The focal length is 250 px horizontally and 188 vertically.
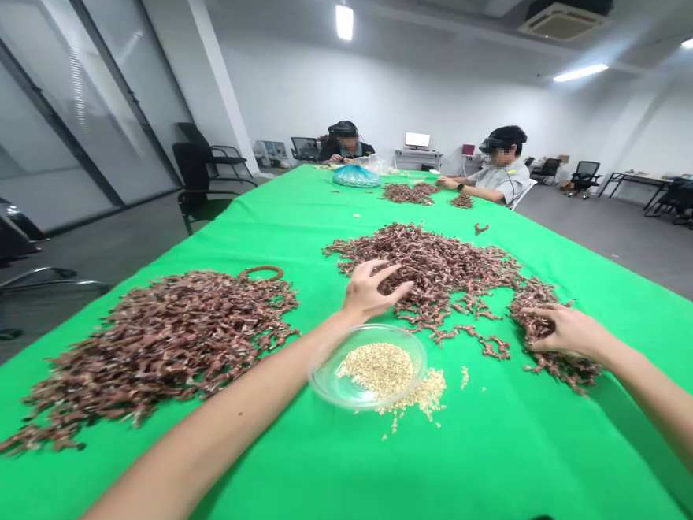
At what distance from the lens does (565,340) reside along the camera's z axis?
267mm

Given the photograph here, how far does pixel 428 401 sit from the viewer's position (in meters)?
0.30

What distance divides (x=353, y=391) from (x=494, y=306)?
1.053ft

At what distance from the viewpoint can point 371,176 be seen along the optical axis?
1.51 metres

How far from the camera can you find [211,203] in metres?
2.48

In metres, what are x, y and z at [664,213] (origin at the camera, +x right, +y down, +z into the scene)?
(5.799, -1.211, 3.083)

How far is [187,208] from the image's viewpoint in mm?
2067

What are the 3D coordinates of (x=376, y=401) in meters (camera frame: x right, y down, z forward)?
(0.037, 0.236, 0.311)

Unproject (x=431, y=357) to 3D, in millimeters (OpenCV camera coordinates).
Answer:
(126, 200, 358)

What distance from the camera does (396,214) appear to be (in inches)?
40.75

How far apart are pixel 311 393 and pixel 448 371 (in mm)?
185

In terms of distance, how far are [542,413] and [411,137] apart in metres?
6.25

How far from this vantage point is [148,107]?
10.534 feet

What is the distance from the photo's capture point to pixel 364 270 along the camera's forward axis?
462 millimetres

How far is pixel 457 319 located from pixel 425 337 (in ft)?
0.26

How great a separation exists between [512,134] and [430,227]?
1.07 meters

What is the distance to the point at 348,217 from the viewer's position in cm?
98.1
